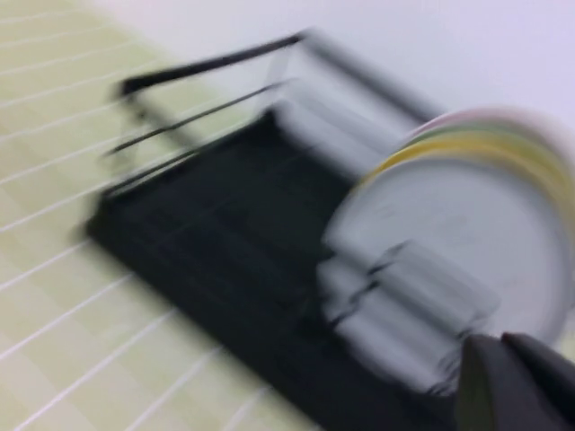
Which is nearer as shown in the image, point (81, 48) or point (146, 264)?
point (146, 264)

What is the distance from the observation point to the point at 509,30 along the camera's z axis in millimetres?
512

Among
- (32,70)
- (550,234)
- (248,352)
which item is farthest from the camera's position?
(32,70)

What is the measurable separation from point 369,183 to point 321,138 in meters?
0.303

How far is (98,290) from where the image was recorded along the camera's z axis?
44.6 centimetres

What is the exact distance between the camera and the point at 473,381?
0.348 ft

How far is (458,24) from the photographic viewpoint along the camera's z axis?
527 millimetres

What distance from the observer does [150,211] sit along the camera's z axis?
0.516 meters

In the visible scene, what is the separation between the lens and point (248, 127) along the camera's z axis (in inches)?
26.22

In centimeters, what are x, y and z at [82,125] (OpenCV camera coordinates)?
(-21.4, -10.8, 57.8)

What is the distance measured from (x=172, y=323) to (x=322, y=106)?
1.032 ft

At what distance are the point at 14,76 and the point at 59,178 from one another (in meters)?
0.156

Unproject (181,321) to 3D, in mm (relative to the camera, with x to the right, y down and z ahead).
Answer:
(-86, 78, 455)

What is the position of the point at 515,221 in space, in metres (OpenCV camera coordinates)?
(0.135, -0.003, 0.322)

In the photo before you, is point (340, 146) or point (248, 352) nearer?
point (248, 352)

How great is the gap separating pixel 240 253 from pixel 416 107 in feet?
0.804

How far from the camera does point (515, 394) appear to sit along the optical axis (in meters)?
0.089

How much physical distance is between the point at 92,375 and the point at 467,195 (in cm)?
28.6

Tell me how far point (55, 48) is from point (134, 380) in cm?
44.0

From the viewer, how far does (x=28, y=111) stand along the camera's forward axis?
1.828 ft

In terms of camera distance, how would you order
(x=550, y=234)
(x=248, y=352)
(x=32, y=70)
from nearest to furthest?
(x=550, y=234)
(x=248, y=352)
(x=32, y=70)

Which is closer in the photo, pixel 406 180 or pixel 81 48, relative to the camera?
pixel 406 180

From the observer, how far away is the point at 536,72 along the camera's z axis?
52.3 cm
